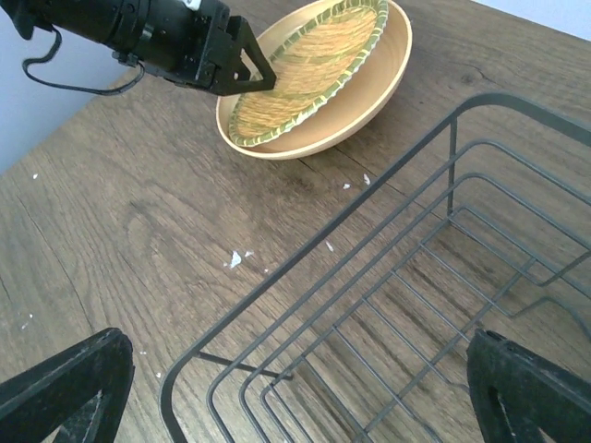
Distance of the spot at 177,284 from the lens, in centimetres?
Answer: It's roughly 33.4 centimetres from the lens.
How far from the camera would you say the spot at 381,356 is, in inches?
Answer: Roughly 10.4 inches from the viewpoint.
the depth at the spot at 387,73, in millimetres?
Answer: Around 311 millimetres.
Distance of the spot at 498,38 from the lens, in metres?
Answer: I'd say 0.356 metres.
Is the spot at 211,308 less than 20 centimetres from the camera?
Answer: No
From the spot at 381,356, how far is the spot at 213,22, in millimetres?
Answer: They're about 284 millimetres apart.
